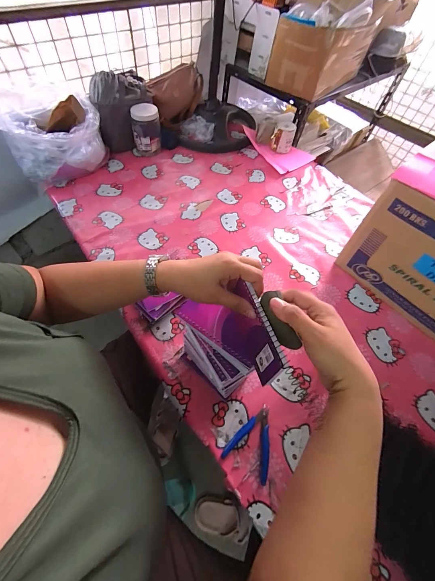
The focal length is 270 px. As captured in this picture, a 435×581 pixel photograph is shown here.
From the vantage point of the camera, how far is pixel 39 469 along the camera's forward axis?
0.689 feet

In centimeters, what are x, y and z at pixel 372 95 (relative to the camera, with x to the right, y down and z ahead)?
(86.6, -110.8, 145.8)

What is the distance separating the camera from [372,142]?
5.139 ft

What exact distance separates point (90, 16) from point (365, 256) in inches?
43.05

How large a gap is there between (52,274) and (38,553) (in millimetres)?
305

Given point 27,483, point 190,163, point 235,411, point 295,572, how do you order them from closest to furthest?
point 27,483, point 295,572, point 235,411, point 190,163

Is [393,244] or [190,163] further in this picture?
[190,163]

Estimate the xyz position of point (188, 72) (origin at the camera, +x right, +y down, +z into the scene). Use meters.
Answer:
(-0.120, -0.872, 0.980)

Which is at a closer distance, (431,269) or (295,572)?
(295,572)

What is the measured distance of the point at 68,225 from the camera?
0.774 metres

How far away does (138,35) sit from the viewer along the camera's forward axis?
878 mm

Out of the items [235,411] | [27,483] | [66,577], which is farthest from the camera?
[235,411]

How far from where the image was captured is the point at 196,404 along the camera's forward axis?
56.4 centimetres

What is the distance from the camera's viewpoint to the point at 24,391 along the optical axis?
230mm

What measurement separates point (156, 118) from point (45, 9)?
39.5cm

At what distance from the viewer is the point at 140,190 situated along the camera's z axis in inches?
34.58

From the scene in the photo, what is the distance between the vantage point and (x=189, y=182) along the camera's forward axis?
92.8 centimetres

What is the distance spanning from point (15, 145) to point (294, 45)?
3.248ft

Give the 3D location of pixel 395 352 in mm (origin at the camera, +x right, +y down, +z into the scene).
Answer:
(409, 133, 664)

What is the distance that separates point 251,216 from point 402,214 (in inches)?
16.16

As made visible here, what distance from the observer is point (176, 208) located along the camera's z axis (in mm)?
845

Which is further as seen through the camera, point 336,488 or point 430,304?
point 430,304

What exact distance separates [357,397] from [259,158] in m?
0.966
